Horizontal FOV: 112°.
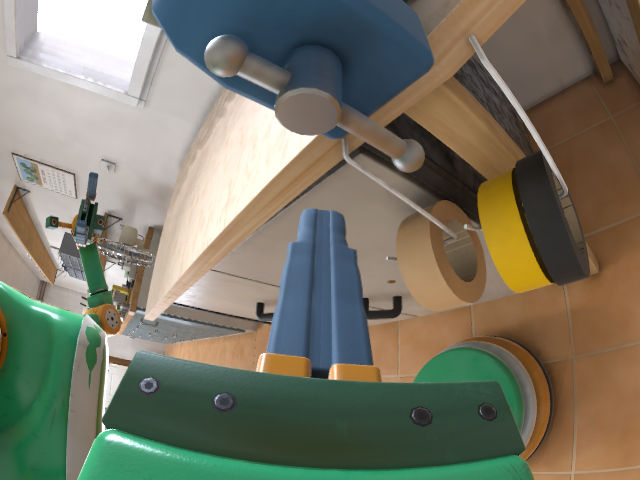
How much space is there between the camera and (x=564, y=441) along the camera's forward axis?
0.573 meters

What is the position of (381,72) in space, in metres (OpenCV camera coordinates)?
(0.030, -0.081, 0.143)

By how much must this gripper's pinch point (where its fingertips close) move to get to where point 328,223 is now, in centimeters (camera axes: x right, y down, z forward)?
(0.3, 0.0, -1.8)

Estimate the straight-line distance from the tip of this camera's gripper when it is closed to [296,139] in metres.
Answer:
0.152

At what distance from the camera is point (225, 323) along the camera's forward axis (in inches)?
82.22

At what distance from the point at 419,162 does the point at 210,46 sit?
0.369 feet

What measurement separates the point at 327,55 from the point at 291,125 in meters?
0.036

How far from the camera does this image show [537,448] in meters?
0.592

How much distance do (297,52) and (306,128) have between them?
36 millimetres

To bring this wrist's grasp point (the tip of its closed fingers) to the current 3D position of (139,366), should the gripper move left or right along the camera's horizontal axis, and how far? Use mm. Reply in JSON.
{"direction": "left", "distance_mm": 37}

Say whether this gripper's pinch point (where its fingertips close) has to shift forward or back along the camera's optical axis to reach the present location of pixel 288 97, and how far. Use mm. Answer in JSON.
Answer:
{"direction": "back", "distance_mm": 49}

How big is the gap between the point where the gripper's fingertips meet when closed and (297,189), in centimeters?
16.8

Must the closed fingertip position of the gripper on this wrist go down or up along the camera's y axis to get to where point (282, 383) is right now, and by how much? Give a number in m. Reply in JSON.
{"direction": "down", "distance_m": 0.036}

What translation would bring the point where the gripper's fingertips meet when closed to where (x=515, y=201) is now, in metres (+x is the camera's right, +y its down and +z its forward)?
(0.147, -0.021, 0.049)

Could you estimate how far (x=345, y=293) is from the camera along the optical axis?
0.340 feet

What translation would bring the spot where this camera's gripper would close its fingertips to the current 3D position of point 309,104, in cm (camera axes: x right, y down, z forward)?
(-0.5, -4.6, -4.6)

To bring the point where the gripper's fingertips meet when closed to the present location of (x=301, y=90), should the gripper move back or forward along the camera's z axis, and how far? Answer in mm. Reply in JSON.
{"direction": "back", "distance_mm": 52}

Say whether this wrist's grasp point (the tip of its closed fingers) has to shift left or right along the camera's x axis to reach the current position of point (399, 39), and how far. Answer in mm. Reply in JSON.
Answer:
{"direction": "right", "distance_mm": 35}

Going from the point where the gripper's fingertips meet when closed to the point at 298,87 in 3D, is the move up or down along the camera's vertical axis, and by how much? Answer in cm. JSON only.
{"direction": "up", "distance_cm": 5.1}

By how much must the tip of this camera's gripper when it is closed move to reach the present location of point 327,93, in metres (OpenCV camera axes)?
(0.002, -0.049, -0.050)
